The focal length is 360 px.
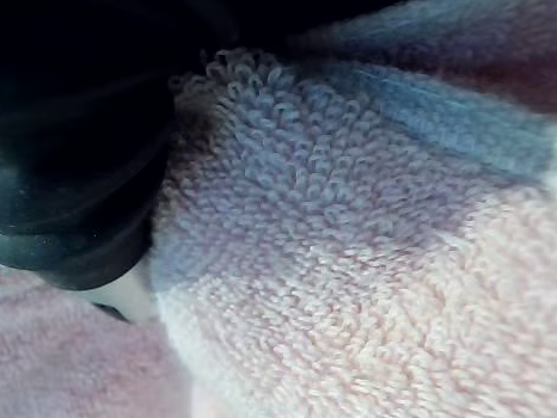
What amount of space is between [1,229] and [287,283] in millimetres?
46

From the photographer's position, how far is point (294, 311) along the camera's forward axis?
0.202 feet

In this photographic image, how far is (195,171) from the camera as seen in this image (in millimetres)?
61

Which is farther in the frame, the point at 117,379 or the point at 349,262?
the point at 117,379

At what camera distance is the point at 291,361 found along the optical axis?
6.2cm

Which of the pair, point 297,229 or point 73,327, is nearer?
point 297,229

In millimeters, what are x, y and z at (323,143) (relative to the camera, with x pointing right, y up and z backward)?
(7, 10, -60)

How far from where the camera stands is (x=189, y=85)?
0.196ft

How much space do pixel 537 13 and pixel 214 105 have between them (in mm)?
61

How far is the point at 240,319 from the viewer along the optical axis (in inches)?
2.49

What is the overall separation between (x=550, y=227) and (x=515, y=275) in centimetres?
1.0

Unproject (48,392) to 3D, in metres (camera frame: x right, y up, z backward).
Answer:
(-0.062, -0.049, -0.089)

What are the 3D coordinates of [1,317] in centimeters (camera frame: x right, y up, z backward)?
(-6.4, -2.5, -7.6)

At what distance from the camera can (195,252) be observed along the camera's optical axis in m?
0.064

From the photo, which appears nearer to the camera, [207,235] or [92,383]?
[207,235]

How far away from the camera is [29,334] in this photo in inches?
3.23

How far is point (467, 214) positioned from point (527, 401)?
35 mm

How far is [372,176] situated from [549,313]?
0.135 feet

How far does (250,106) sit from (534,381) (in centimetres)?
6.9

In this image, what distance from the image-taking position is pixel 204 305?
0.065 m

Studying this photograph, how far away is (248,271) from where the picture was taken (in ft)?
0.204
